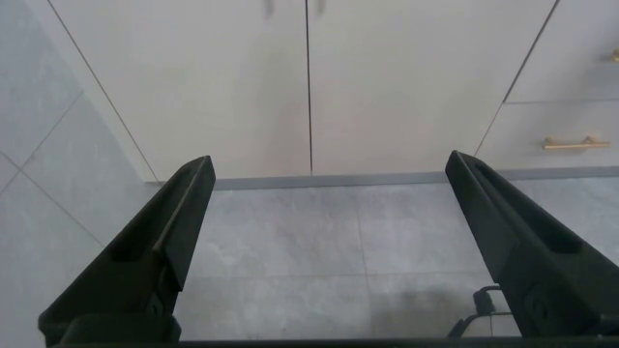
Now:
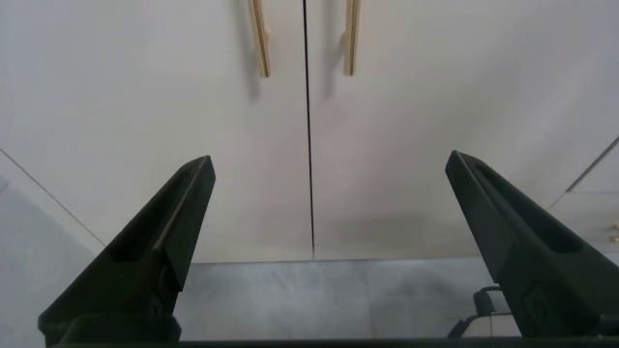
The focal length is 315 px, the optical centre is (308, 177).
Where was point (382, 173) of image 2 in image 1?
[359, 78]
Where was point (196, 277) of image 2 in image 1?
[215, 199]
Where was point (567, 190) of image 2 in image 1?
[503, 101]
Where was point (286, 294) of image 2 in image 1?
[289, 210]
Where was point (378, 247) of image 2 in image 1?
[362, 158]
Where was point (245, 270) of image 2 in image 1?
[254, 194]
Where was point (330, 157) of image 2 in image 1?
[321, 61]
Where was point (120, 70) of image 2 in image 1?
out of view
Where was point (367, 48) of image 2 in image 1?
out of view
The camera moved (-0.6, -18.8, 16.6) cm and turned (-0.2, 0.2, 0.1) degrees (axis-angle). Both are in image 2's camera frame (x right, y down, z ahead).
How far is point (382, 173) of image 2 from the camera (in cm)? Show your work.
In image 1: (359, 78)
Lens distortion: small
Without the rotation = (359, 78) rotated by (0.2, -0.2, -0.1) degrees = (358, 77)
Shift in y = 77 - 173 = -96 px
Pixels from centre = 77 - 177 = -100 px
Depth = (focal length · move down - pixels from centre · move ahead) / shift = (315 · (-18.8) - (-100) · 16.6) / (-96) = (-5922 - (-1660)) / (-96) = -4262 / (-96) = 44.4 cm
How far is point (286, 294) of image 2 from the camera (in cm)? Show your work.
In image 1: (289, 210)
Lens distortion: small
Without the rotation = (289, 210) rotated by (0.2, -0.2, -0.1) degrees = (288, 209)
Shift in y = 209 - 294 = -85 px
Pixels from centre = 209 - 177 = 32 px
Depth = (focal length · move down - pixels from centre · move ahead) / shift = (315 · (-18.8) - 32 · 16.6) / (-85) = (-5922 - 531.2) / (-85) = -6453.2 / (-85) = 75.9 cm
